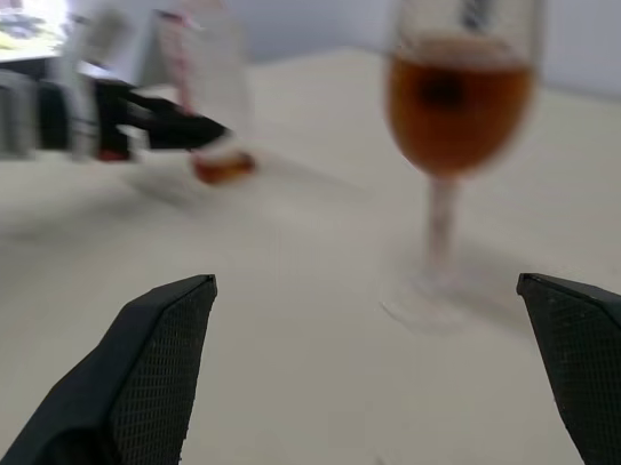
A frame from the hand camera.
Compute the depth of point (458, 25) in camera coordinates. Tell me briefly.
Point (458, 25) sits 0.184 m from the camera.
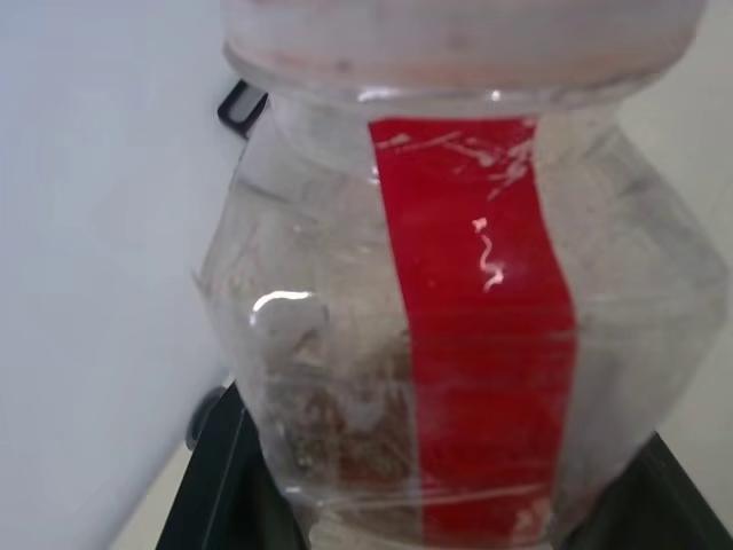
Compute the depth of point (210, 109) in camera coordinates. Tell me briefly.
Point (210, 109) sits 0.475 m from the camera.
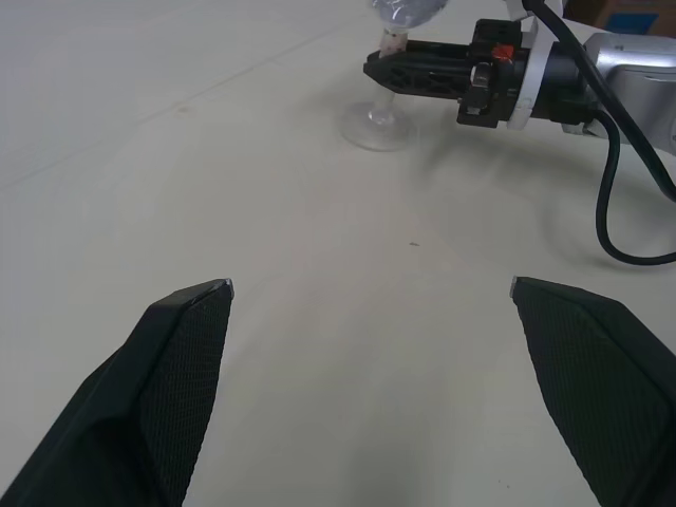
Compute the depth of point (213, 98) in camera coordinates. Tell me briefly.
Point (213, 98) sits 0.330 m from the camera.
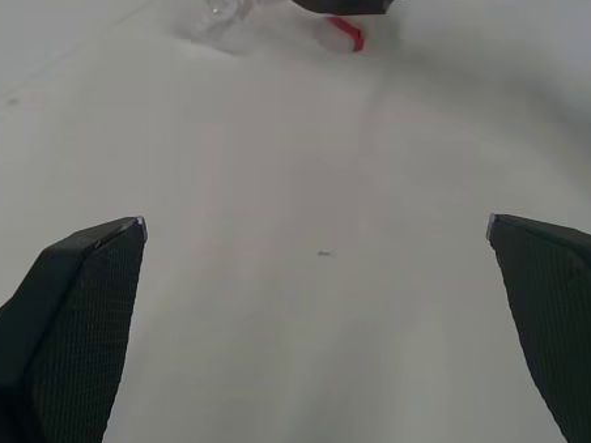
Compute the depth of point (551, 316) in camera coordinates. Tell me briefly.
Point (551, 316) sits 0.083 m from the camera.
